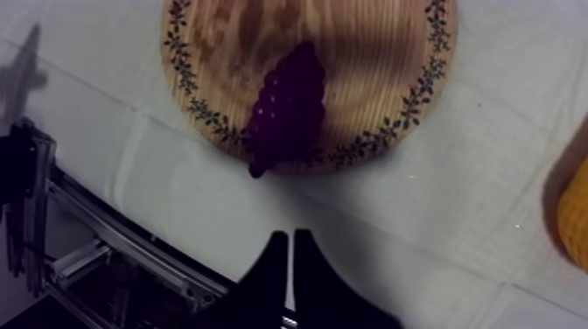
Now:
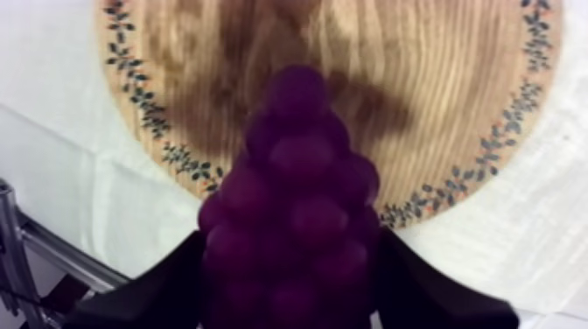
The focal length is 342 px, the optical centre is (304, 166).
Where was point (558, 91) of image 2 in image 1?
[464, 69]
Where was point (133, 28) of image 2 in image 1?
[185, 24]
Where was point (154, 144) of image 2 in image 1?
[184, 99]
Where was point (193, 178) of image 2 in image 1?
[206, 124]
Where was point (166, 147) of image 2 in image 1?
[192, 101]
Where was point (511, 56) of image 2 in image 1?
[420, 43]
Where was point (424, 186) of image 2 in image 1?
[364, 132]
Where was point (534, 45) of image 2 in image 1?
[436, 35]
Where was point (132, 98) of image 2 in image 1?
[176, 67]
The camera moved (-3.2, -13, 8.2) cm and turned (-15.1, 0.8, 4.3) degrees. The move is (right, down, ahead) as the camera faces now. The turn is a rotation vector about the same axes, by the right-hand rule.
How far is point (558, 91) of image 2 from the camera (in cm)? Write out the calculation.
Same point in image 1: (464, 69)
Lens distortion: too large to triangulate
Depth by eye ~ 18.3 cm
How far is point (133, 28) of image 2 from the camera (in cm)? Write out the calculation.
Same point in image 1: (185, 24)
Lens distortion: too large to triangulate
Depth by eye ~ 19.1 cm
